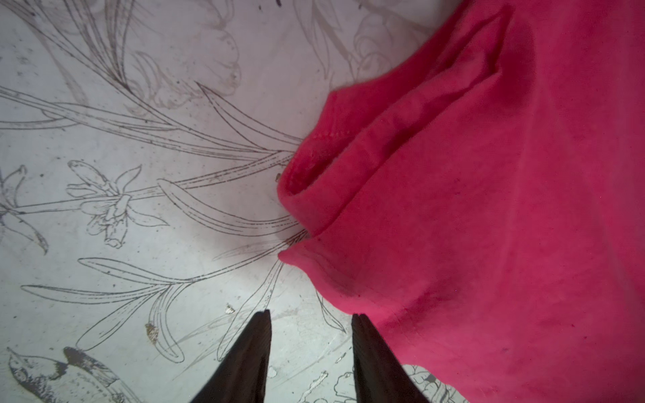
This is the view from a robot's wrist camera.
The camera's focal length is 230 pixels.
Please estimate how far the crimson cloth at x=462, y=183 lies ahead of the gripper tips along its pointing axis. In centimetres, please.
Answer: Around 2.4 cm forward.
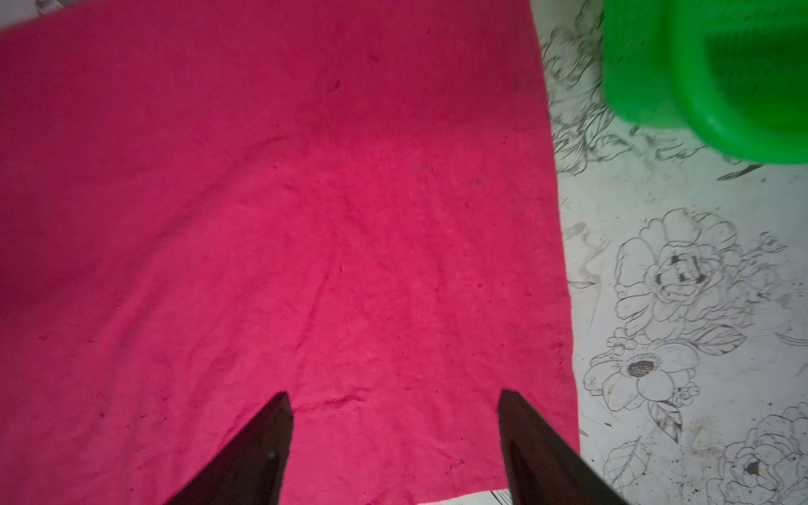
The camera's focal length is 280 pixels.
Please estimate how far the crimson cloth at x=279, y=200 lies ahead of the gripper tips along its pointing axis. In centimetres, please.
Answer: Around 15.1 cm forward.
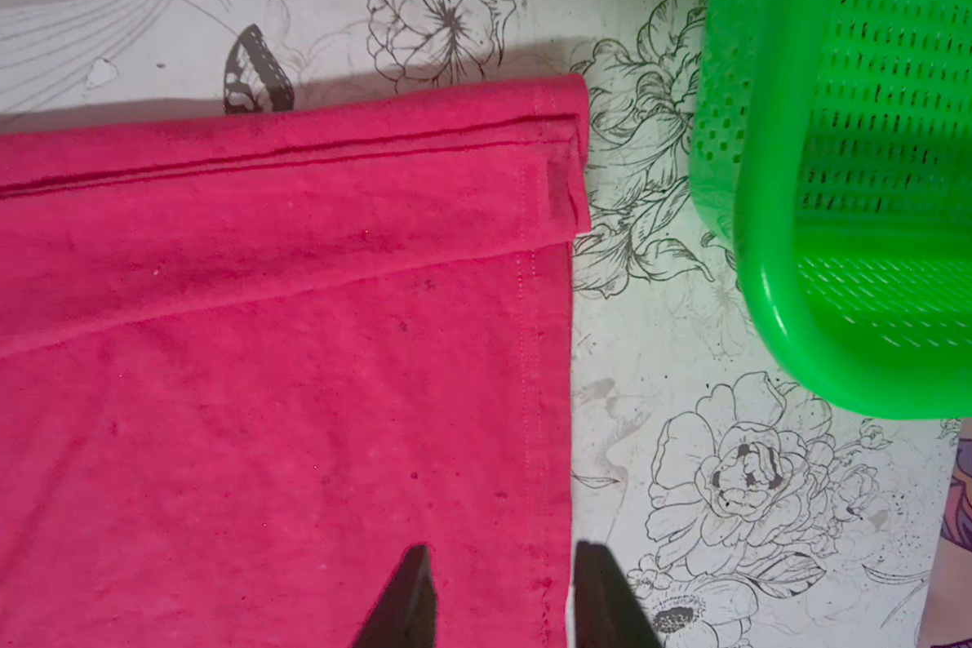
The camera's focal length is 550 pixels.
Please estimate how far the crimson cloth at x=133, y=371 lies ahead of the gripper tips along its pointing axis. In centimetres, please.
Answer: Around 10.4 cm forward.
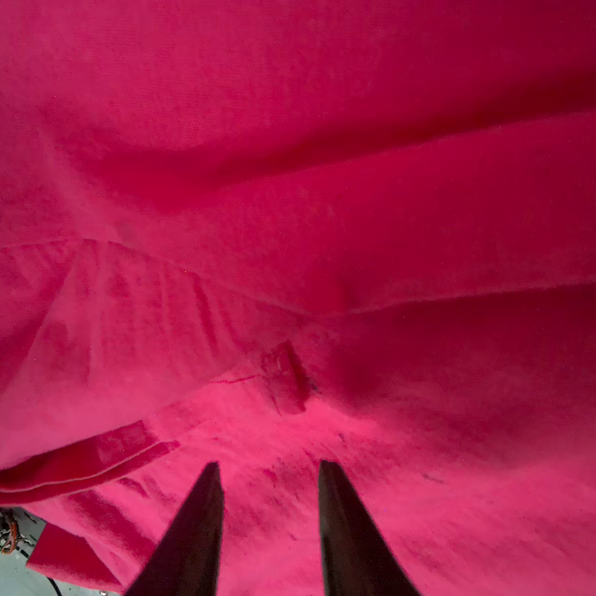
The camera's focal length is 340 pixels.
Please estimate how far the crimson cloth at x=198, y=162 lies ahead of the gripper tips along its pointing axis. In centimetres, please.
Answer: Around 3.1 cm forward.
